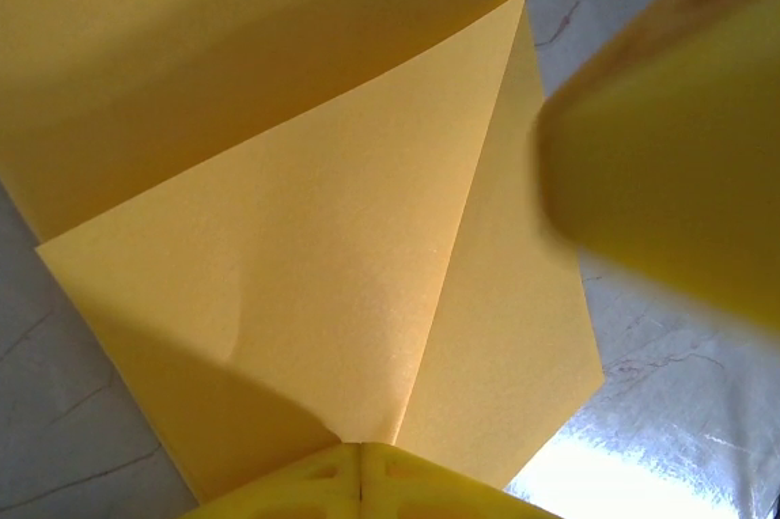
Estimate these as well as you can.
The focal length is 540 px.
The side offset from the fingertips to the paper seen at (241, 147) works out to 1.7cm left.
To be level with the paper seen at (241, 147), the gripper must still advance 0.6cm.
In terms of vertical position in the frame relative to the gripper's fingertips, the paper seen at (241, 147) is further up.
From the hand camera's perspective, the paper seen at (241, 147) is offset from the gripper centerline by 5.5cm up.
